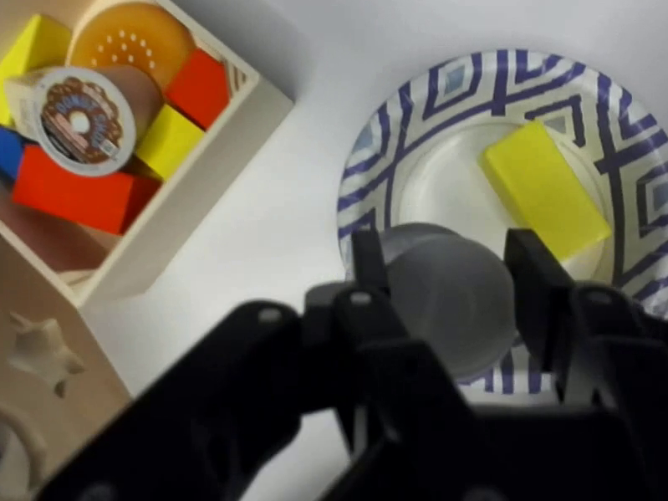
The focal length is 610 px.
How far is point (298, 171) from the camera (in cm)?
31.8
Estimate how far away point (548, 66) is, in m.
0.266
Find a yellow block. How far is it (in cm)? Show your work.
Pixel: (546, 192)
Opposite edges: (505, 137), (582, 251)
Apparent size = sqrt((582 - 505)^2 + (251 - 137)^2) = 138 px
Real size: about 5.9 cm
Distance = focal length * real size / apparent size = 610 * 5.9 / 138 = 26.1 cm
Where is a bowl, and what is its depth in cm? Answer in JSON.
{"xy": [663, 192], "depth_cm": 25.9}
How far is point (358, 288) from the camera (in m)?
0.129
